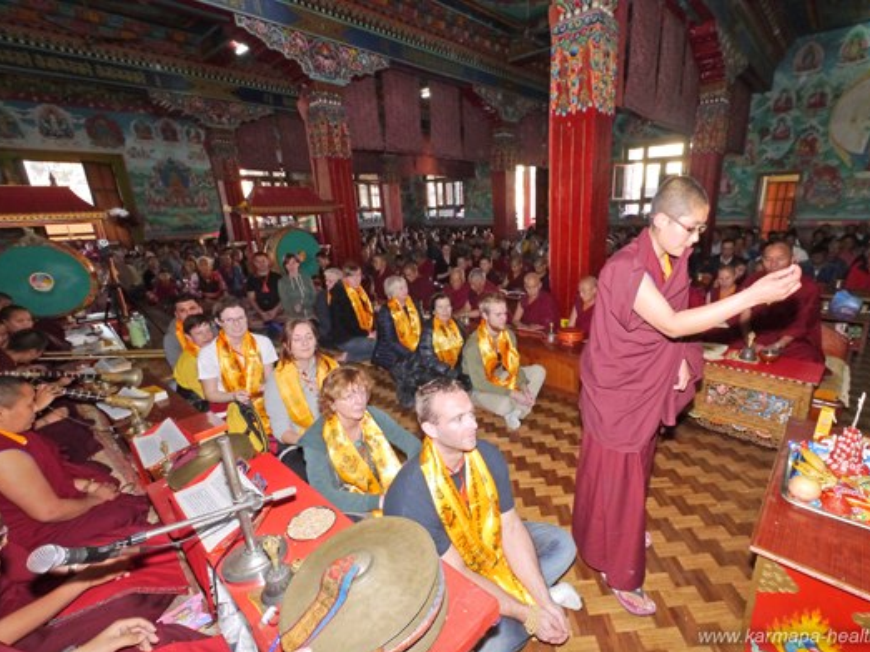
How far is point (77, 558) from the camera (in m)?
0.93
